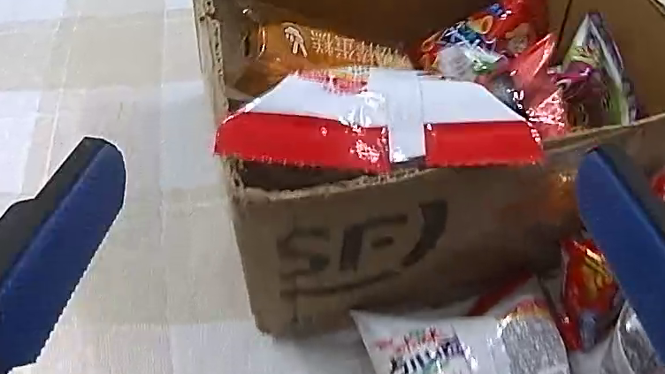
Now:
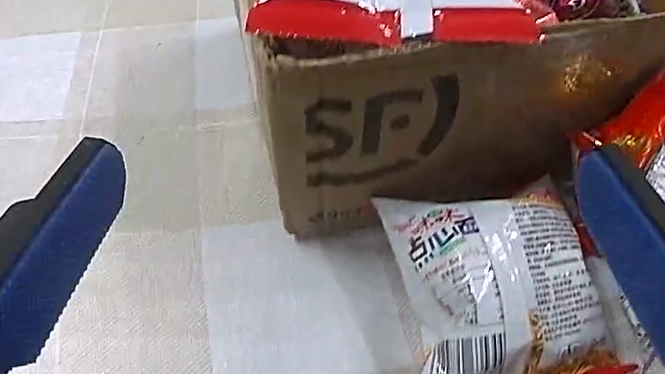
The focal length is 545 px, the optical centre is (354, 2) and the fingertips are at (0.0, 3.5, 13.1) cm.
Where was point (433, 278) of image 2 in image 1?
out of view
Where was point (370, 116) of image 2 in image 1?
[350, 239]
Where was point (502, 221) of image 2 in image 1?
[488, 340]
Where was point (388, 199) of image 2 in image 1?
[368, 313]
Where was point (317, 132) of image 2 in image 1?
[290, 256]
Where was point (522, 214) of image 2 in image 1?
[509, 331]
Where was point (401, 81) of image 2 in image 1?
[384, 208]
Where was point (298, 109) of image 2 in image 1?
[270, 238]
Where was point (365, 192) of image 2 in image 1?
[343, 302]
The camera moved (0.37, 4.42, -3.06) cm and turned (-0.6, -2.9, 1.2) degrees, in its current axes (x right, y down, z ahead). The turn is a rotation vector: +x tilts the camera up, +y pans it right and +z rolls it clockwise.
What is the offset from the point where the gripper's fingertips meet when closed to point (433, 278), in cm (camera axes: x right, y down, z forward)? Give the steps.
Same point in image 1: out of view, so can't triangulate
Depth ≈ 21.7 cm
Right of the camera ≈ 3.5 cm
Down from the camera ≈ 12.2 cm
From the fingertips = (right, down, depth) - fingertips = (3.5, 12.2, 21.7) - (0.0, 3.5, 13.1) = (3.5, 8.7, 8.6) cm
Would closing now pinch that exact spot? no
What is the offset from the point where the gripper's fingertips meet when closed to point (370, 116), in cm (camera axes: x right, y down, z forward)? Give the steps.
Same point in image 1: (350, 239)
Lens distortion: too large to triangulate
Depth ≈ 21.3 cm
Right of the camera = (x - centre x) · depth / focal length = (370 - 354) · 21.3 / 545 = 0.6 cm
Down from the camera = (y - centre y) · depth / focal length = (116 - 2) · 21.3 / 545 = 4.5 cm
From the fingertips = (right, down, depth) - fingertips = (0.6, 4.5, 21.3) - (0.0, 3.5, 13.1) = (0.6, 1.0, 8.2) cm
Would closing now pinch that exact spot? no
